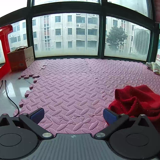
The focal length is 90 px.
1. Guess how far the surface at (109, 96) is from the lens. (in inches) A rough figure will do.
It's 12 in away.
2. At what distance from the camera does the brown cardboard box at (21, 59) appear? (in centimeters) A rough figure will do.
Roughly 53 cm.
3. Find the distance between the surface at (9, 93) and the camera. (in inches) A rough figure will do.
Looks like 12 in.
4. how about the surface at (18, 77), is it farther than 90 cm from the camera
No.
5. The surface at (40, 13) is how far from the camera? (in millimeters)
542 mm from the camera.
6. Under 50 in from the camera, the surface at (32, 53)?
Yes.
